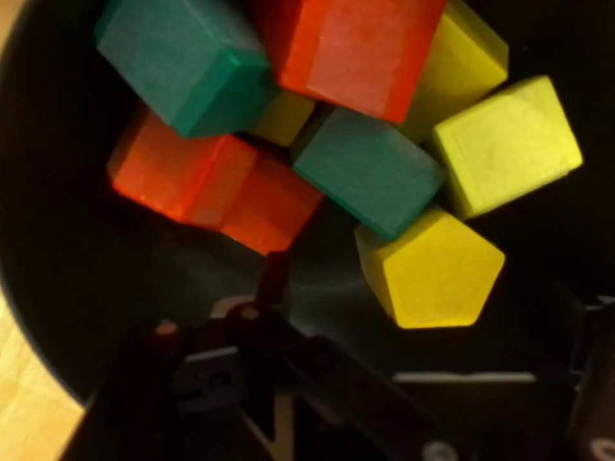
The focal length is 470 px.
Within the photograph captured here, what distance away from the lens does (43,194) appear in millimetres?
134

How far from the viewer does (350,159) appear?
5.20 inches

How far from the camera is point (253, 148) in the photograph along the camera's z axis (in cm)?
14.8

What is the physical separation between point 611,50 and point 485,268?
0.06 meters

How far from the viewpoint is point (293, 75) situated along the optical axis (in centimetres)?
11.5

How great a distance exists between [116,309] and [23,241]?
0.119ft

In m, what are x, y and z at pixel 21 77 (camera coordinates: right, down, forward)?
(-0.068, -0.036, 0.115)

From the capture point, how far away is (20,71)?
0.11 metres

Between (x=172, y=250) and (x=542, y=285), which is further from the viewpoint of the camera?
(x=172, y=250)

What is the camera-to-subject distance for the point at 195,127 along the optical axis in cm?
12.0

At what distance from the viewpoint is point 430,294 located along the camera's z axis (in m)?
0.14

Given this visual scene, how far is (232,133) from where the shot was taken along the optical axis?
0.15m

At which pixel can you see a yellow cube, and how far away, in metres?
[510,147], 0.122 metres

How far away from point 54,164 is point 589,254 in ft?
0.51

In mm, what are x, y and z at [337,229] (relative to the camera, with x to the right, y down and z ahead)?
(12, 0, 182)

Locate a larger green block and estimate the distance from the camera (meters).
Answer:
(188,64), 0.113 meters

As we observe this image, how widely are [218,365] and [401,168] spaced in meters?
0.07

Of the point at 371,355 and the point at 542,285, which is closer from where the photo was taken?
the point at 542,285

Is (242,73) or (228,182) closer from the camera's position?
(242,73)

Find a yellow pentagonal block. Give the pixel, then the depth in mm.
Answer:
[444,276], 135 mm
